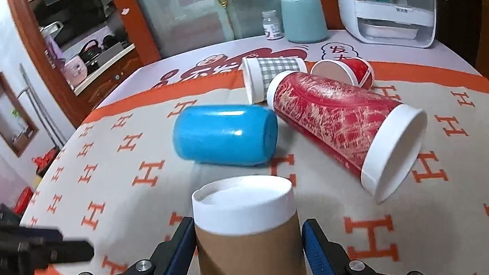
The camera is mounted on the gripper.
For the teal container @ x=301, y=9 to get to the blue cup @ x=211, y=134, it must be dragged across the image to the left.
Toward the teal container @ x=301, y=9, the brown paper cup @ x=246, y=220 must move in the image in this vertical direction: up.
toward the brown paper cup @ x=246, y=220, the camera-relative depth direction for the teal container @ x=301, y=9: closer
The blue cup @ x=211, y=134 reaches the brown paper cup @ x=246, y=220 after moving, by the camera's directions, 2 in right, 2 in down and 5 in back.
